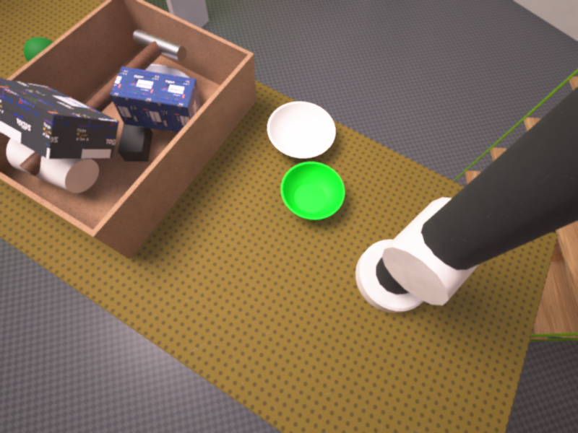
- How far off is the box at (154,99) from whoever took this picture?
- 50.7cm
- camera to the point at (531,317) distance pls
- 53.9cm
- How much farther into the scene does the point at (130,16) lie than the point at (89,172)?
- 10.3cm
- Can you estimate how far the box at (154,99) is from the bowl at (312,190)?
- 30.7cm
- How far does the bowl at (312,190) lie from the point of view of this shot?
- 60.1cm
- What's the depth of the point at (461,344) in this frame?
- 51.6cm
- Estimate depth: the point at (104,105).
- 55.8cm
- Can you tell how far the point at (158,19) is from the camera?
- 61.0cm
